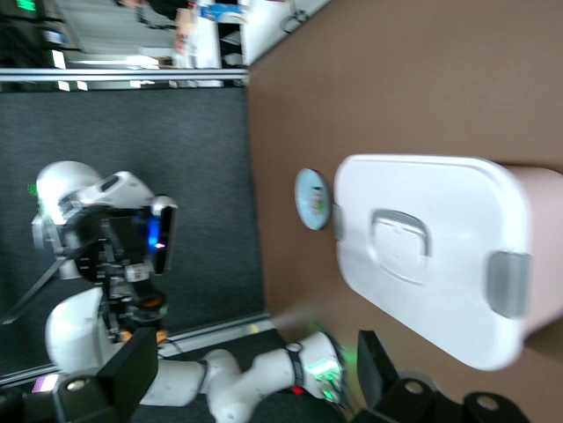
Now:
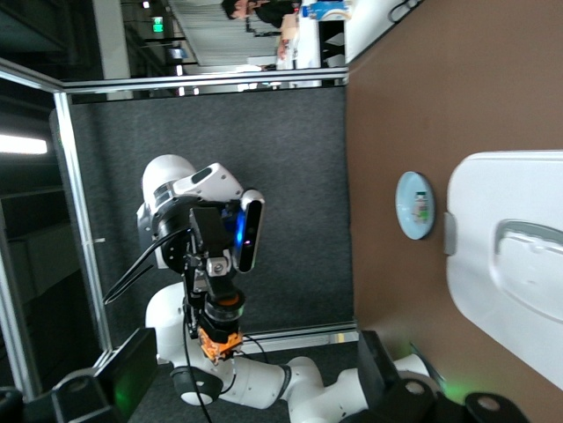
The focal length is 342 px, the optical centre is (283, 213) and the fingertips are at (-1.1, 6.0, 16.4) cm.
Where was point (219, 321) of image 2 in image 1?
[145, 321]
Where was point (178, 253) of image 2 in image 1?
[92, 263]
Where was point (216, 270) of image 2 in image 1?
[137, 275]
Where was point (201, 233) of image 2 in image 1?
[121, 242]
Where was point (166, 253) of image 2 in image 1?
[78, 263]
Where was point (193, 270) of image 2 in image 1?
[109, 278]
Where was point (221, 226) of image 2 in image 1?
[137, 234]
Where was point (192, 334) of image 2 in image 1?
[114, 339]
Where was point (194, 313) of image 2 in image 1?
[116, 318]
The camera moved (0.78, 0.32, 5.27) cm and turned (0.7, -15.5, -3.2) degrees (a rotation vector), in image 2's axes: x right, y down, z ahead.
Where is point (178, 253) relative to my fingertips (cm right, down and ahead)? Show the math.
Match in image 1: (92, 263)
Lens distortion: small, but the parallax is too slight for a reliable depth
Depth ≈ 39.1 cm
Right of the camera = (x - centre x) * depth / focal length = (178 - 283) * 39.1 / 342 = -12.0 cm
Down from the camera = (y - centre y) * depth / focal length = (253 - 213) * 39.1 / 342 = 4.6 cm
Offset = (right, down, depth) - fingertips = (-12.0, 4.6, 39.1) - (-1.1, 6.0, 16.4) = (-10.9, -1.4, 22.7) cm
Between the fingers? no
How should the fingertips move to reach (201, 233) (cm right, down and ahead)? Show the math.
Match in image 1: (121, 242)
Lens distortion: small, but the parallax is too slight for a reliable depth
Depth ≈ 32.8 cm
Right of the camera = (x - centre x) * depth / focal length = (201 - 283) * 32.8 / 342 = -7.9 cm
Down from the camera = (y - centre y) * depth / focal length = (233 - 213) * 32.8 / 342 = 1.9 cm
Offset = (right, down, depth) - fingertips = (-7.9, 1.9, 32.8) - (-1.1, 6.0, 16.4) = (-6.8, -4.1, 16.4) cm
Between the fingers? no
